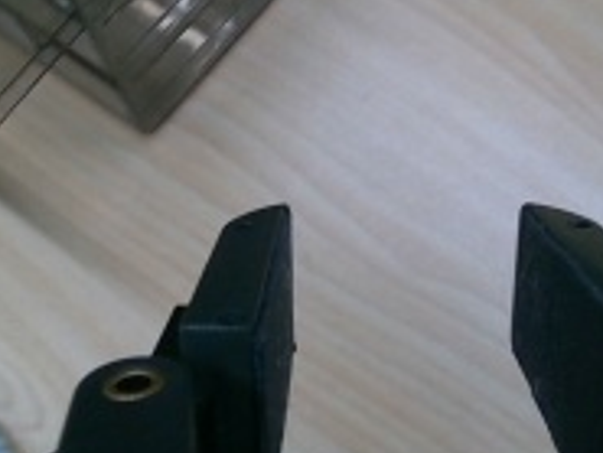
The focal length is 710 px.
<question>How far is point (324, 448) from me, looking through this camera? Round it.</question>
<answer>24 centimetres</answer>
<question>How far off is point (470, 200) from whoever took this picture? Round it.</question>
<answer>27 centimetres</answer>
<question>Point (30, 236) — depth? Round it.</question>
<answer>27 centimetres</answer>
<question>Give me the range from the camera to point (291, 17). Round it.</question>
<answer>30 centimetres</answer>
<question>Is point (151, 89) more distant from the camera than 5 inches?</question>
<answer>Yes</answer>
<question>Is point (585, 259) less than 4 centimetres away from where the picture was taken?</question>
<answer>No</answer>
